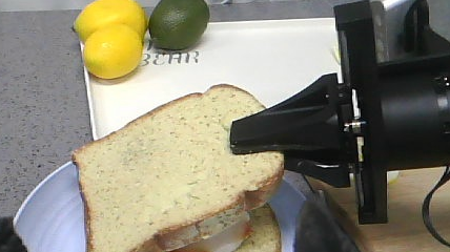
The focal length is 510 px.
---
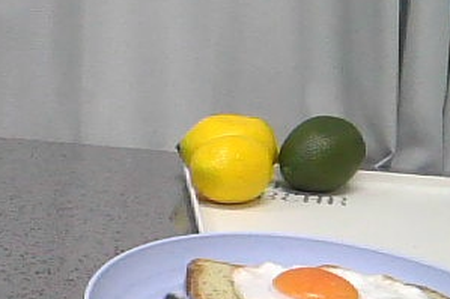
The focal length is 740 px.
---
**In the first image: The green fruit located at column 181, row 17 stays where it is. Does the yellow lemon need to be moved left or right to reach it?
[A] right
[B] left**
A

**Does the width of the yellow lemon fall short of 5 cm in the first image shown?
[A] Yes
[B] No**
B

